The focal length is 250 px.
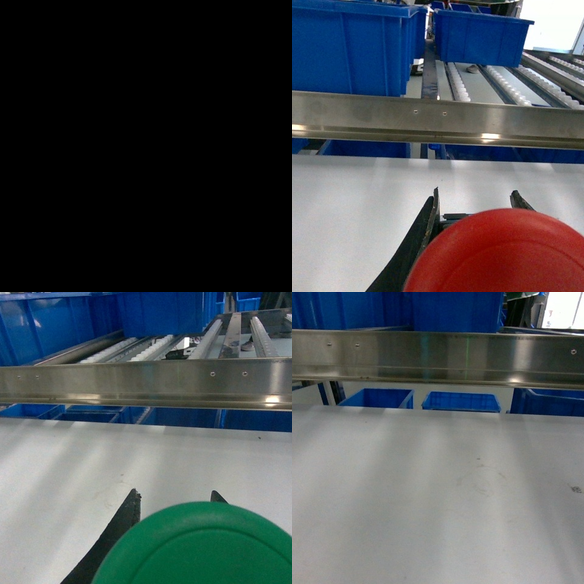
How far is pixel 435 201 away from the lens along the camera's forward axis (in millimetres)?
106

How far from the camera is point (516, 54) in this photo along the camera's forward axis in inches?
36.66

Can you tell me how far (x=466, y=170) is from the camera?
58.1cm

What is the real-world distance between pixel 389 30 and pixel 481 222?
0.417 metres

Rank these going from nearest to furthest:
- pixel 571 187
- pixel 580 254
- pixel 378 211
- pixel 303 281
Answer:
1. pixel 580 254
2. pixel 303 281
3. pixel 378 211
4. pixel 571 187

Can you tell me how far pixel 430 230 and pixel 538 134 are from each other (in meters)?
0.492

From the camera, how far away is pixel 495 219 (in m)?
0.067

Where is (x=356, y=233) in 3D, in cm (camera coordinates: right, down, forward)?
(-14.3, 15.5, 43.6)

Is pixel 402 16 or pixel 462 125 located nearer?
pixel 402 16

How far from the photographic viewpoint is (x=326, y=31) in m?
0.411

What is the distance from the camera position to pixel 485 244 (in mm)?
62

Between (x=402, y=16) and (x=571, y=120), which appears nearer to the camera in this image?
(x=402, y=16)

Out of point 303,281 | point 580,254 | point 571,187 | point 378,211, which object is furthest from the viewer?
point 571,187

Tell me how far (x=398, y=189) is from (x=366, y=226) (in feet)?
0.338

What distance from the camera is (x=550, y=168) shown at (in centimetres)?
60.9

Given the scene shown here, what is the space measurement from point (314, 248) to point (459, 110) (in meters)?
0.351

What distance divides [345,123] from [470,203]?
296mm

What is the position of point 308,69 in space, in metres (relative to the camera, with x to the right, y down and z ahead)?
(-0.227, -0.135, 0.445)

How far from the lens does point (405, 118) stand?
0.486m

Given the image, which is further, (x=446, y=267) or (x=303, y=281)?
(x=303, y=281)

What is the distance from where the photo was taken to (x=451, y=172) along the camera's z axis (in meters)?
0.571

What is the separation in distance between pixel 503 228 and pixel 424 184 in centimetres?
47.7

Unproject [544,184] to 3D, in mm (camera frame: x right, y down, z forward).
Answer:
(253, 92, 564)
